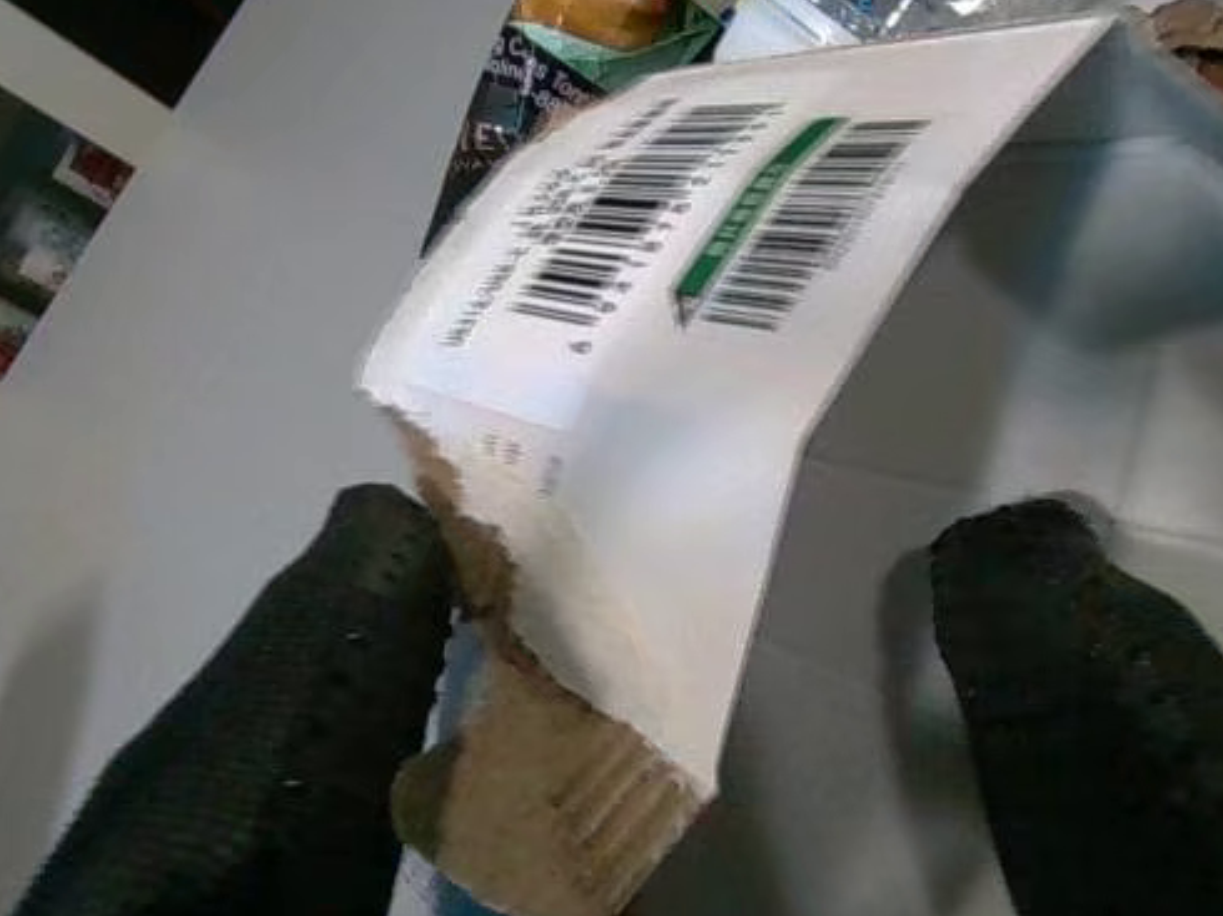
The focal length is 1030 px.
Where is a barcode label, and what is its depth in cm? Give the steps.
Pixel: (799, 238)
Edge pixels: (736, 325), (884, 121)
Apparent size = sqrt((884 - 736)^2 + (325 - 121)^2) = 252 px
True size ≈ 2.3 cm
Depth = focal length * true size / apparent size = 1030 * 2.3 / 252 = 9.4 cm
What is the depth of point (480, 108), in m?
0.160
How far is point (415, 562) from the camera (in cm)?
9.4
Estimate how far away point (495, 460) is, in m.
0.104
